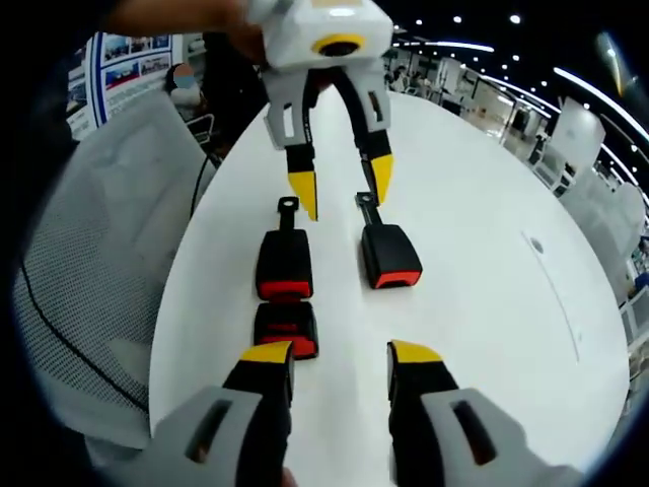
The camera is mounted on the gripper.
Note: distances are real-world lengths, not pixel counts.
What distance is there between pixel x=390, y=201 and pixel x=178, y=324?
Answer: 12.1 in
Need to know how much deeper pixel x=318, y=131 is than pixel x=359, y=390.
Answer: 12.7 in
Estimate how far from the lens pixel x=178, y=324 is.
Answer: 6.2 in
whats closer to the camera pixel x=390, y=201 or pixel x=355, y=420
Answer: pixel x=355, y=420
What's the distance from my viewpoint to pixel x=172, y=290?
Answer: 7.1 in
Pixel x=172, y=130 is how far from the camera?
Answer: 9.0 in
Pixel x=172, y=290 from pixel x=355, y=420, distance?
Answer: 8.5 in
